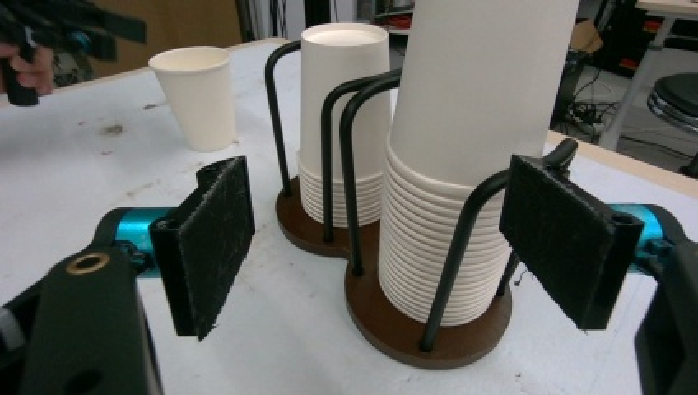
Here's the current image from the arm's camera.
Q: What's the distance between the spot at (x=616, y=32) and the spot at (x=644, y=199)? Use centimeters. Leave out the unit.
A: 241.7
Q: farther from camera: the spot at (x=616, y=32) or the spot at (x=372, y=180)?
A: spot at (x=616, y=32)
Q: Checking: how far is the spot at (x=160, y=367) from my camera right now? Use centimeters. Leave out the unit.
A: 20.2
Q: Estimate how far from the lens the spot at (x=644, y=199) is. Use centimeters. Leave out the unit.
A: 31.5
Q: depth from camera for the spot at (x=496, y=71)
Use centimeters. Leave out the unit.
A: 12.4
Q: What's the range from the camera to the spot at (x=311, y=69)? Use centimeters. Leave out the unit.
A: 21.5
Q: Tell me the distance from the viewpoint to the spot at (x=685, y=135). Use centimeters. Leave out the unit.
A: 163.5
Q: Estimate the true distance between the spot at (x=685, y=135) and the spot at (x=160, y=367). Use centimeters. Leave out the unit.
A: 222.2
